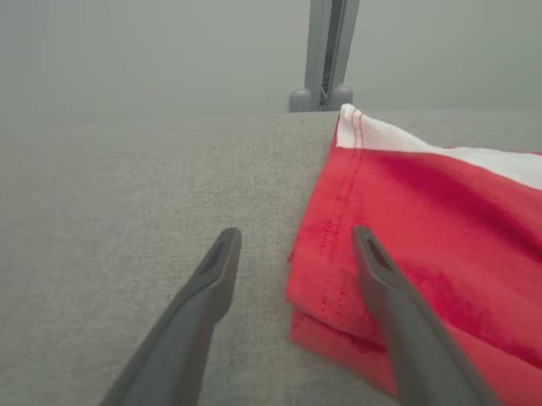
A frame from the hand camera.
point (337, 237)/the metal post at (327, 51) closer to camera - point (337, 237)
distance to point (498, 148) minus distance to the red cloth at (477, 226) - 7.0 cm
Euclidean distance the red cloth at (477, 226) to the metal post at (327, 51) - 41.6 cm
